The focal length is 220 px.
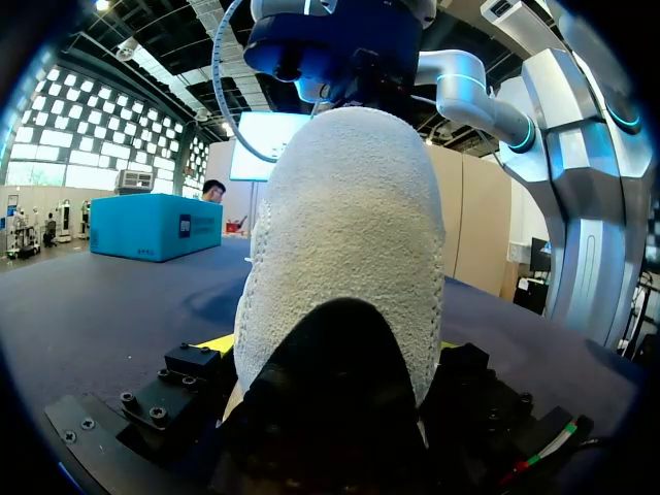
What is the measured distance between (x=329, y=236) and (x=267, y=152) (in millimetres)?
1825

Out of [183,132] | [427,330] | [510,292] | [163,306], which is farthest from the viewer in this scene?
[183,132]

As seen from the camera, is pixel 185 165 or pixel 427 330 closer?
pixel 427 330

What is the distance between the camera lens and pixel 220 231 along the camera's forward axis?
0.678 meters

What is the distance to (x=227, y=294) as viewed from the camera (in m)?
0.246

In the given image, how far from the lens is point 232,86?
3.394 meters

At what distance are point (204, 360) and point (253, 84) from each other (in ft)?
15.905

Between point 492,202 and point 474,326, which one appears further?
point 492,202

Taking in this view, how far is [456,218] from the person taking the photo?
7.123 feet

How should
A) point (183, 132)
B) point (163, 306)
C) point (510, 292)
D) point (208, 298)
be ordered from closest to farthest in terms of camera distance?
point (163, 306) → point (208, 298) → point (510, 292) → point (183, 132)

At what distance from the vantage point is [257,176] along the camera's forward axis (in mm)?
1641

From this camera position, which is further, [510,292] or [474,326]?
[510,292]

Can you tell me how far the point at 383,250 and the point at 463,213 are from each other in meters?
2.629

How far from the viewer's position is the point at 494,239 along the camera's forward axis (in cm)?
216.4

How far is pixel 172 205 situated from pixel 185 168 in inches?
243.47

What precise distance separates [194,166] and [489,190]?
6.709 metres

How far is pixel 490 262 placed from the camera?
220.8 centimetres

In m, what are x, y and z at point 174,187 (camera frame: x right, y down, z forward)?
(-4.231, -1.807, 4.739)

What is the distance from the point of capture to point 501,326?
7.37 inches

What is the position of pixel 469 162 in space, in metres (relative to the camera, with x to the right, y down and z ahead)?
(1.690, -1.078, 2.044)

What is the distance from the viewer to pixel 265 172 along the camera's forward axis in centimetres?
164.8

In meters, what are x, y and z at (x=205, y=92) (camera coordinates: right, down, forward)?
(-2.890, -3.787, 3.489)
